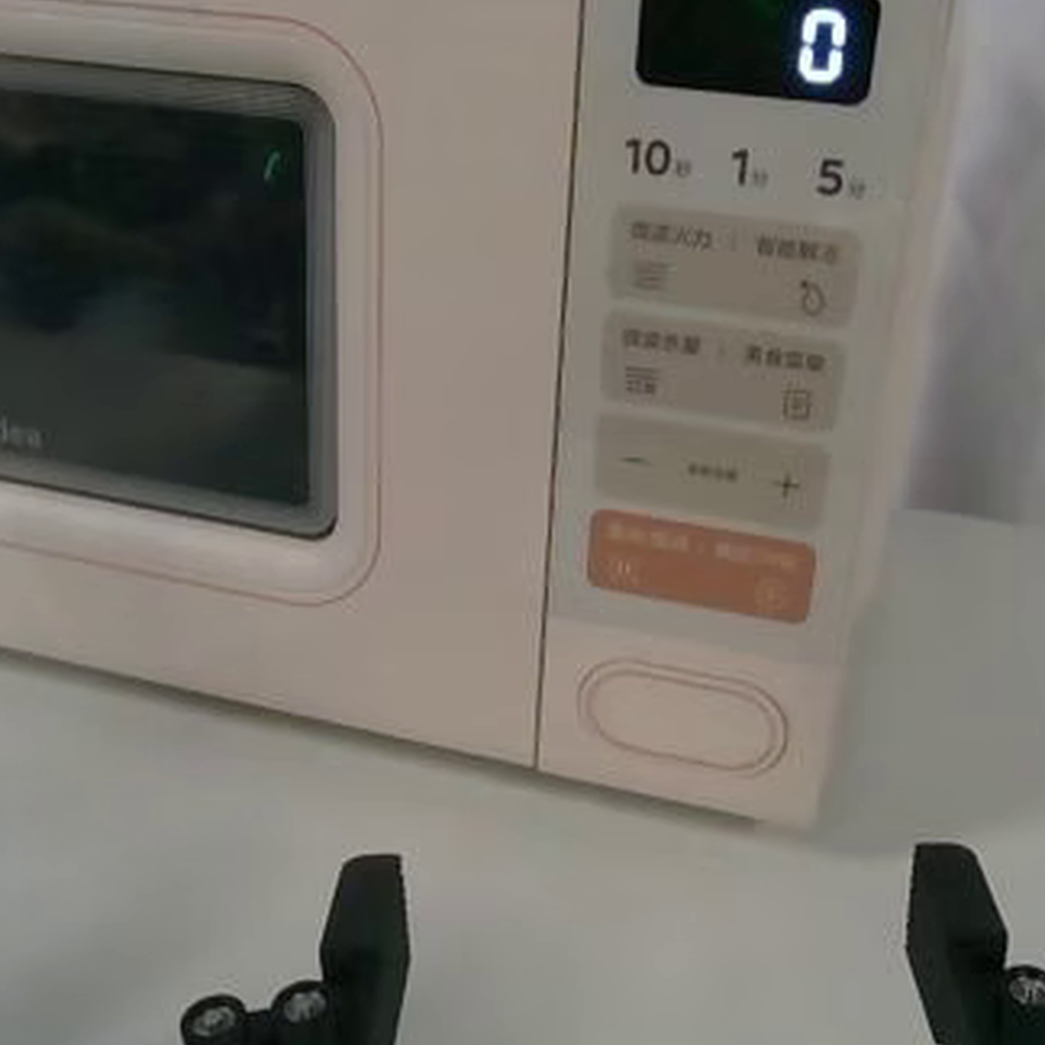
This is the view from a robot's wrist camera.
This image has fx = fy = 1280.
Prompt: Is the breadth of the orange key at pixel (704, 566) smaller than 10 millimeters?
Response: No

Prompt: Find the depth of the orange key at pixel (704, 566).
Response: 32.7 centimeters

